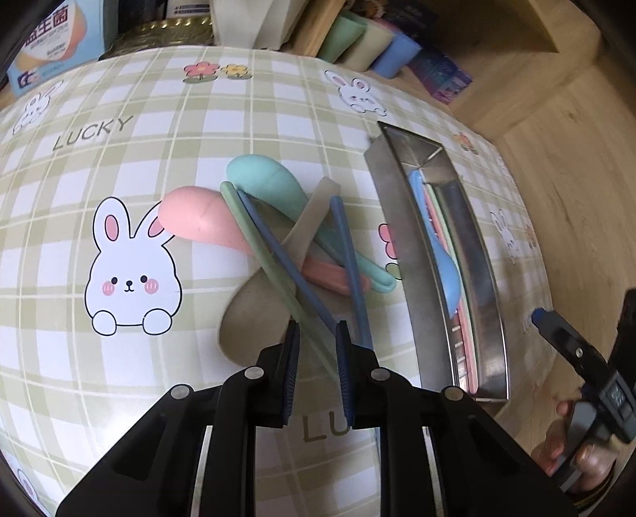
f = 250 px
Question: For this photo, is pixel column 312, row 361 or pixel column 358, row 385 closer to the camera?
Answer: From the camera's viewpoint, the closer of pixel column 312, row 361 and pixel column 358, row 385 is pixel column 358, row 385.

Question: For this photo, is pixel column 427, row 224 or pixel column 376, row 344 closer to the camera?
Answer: From the camera's viewpoint, the closer of pixel column 427, row 224 and pixel column 376, row 344 is pixel column 376, row 344.

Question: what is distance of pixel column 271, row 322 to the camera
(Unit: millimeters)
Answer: The distance between the lens and pixel column 271, row 322 is 132 millimeters.

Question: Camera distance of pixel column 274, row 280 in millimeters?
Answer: The range from the camera to pixel column 274, row 280 is 133 millimeters.

